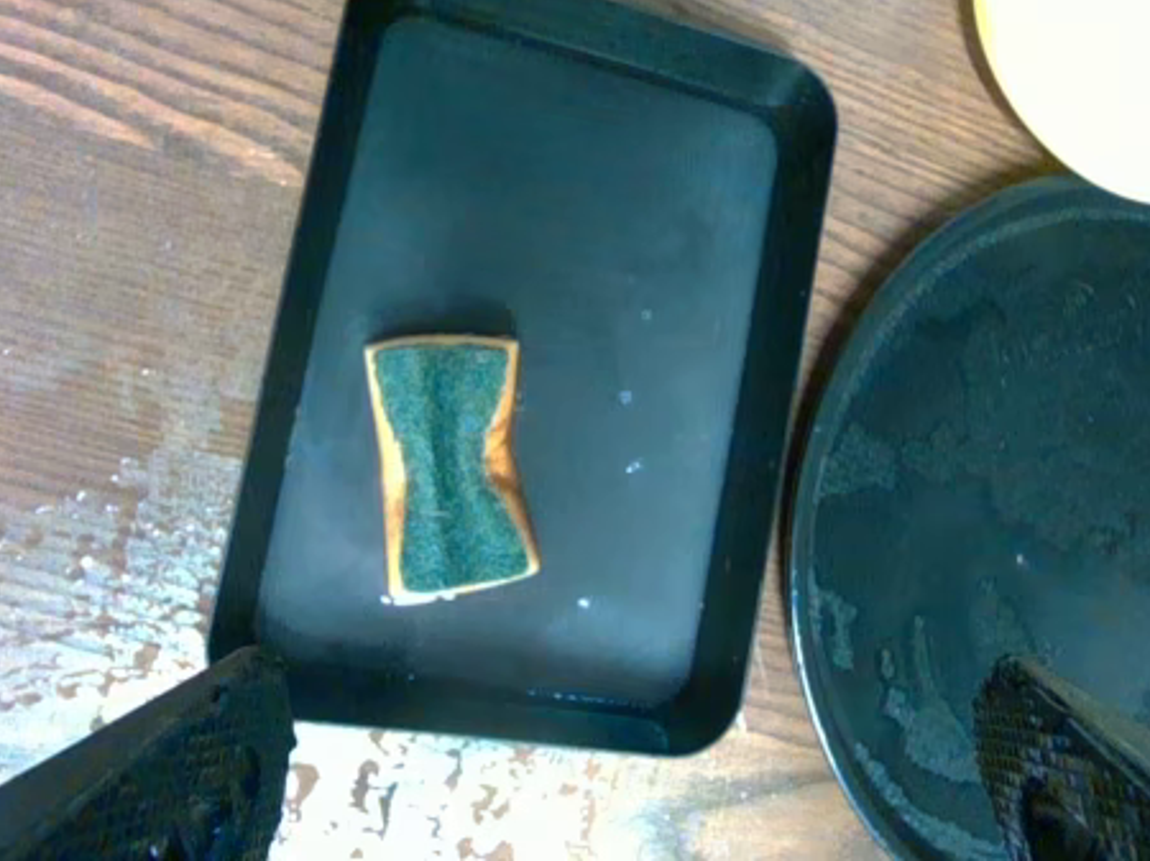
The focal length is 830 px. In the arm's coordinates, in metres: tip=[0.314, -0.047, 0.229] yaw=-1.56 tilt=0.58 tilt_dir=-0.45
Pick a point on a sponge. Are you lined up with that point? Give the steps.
Sponge: at (461, 550)
Spot straight below the gripper: (466, 530)
Offset right in the picture ≈ -0.001 m
Offset up in the picture ≈ -0.007 m
Picture right, in the arm's axes = (cos(yaw), sin(yaw)) = (cos(-1.56), sin(-1.56)) = (0.011, -1.000)
Picture up, in the arm's axes = (-sin(yaw), cos(yaw)) = (1.000, 0.011)
Move = offset right × picture right + offset up × picture up = -0.001 × (0.011, -1.000) + (-0.007) × (1.000, 0.011) = (-0.007, 0.001) m
New position = tip + move = (0.314, -0.047) + (-0.007, 0.001) = (0.307, -0.046) m
Length of the move = √((-0.007)² + 0.001²) = 0.007 m
Lined up (within 0.02 m)? 0.007 < 0.02, so yes
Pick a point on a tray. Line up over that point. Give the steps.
Tray: at (573, 157)
Spot straight below the gripper: (466, 530)
Offset right in the picture ≈ 0.042 m
Offset up in the picture ≈ 0.149 m
Picture right, in the arm's axes = (cos(yaw), sin(yaw)) = (cos(-1.56), sin(-1.56)) = (0.011, -1.000)
Picture up, in the arm's axes = (-sin(yaw), cos(yaw)) = (1.000, 0.011)
Move = offset right × picture right + offset up × picture up = 0.042 × (0.011, -1.000) + 0.149 × (1.000, 0.011) = (0.149, -0.040) m
New position = tip + move = (0.314, -0.047) + (0.149, -0.040) = (0.463, -0.087) m
Length of the move = √(0.149² + (-0.040)²) = 0.154 m
Lined up before the move (within 0.02 m)? 0.154 ≥ 0.02, so no
